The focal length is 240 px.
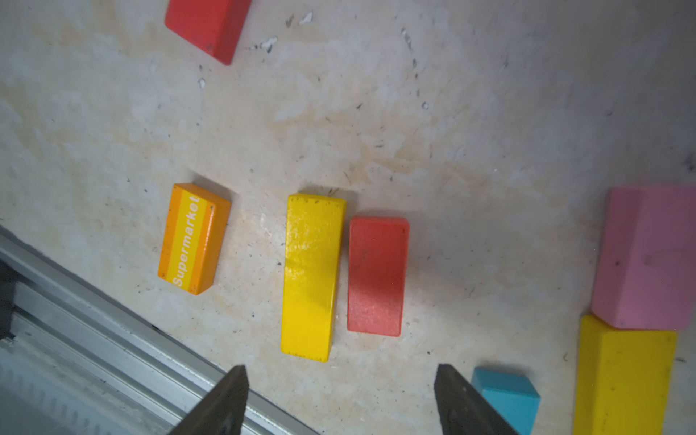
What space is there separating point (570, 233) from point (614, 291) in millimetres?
29

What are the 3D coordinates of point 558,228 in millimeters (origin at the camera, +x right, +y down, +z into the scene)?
(104, 0, 118)

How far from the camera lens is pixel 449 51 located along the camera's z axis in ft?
0.357

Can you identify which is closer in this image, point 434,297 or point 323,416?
point 434,297

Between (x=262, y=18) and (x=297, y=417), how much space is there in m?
0.227

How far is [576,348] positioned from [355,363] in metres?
0.122

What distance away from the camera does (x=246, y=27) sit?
0.390 ft

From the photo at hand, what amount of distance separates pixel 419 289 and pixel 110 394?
0.811 feet

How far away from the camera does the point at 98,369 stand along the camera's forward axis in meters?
0.189

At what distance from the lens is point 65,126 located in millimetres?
149

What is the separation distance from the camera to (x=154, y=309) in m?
0.172

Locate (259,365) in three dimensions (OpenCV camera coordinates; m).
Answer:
(-0.058, 0.089, 0.168)

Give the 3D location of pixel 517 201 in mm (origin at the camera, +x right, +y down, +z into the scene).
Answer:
(84, -12, 119)

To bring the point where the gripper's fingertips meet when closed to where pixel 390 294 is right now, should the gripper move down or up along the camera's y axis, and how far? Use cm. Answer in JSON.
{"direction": "up", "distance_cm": 1.8}

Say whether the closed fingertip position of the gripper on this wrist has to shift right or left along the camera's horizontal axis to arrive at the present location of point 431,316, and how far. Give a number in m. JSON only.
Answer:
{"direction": "right", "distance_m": 0.050}

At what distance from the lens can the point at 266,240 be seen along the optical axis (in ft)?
0.476

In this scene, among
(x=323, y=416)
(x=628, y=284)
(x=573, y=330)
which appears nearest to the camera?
(x=628, y=284)

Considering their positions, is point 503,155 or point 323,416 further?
point 323,416

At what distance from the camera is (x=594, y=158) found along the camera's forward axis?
0.110m

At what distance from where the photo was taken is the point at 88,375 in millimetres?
191

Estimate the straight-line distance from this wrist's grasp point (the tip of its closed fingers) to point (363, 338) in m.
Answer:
0.058

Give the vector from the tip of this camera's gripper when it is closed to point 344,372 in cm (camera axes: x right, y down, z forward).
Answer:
(0.0, 3.7, 6.3)

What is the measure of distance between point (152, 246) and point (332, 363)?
138 mm

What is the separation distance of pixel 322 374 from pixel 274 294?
2.35 inches

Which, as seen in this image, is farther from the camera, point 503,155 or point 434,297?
point 434,297

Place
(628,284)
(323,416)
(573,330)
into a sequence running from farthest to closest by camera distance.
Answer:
(323,416), (573,330), (628,284)

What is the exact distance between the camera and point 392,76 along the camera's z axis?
114mm
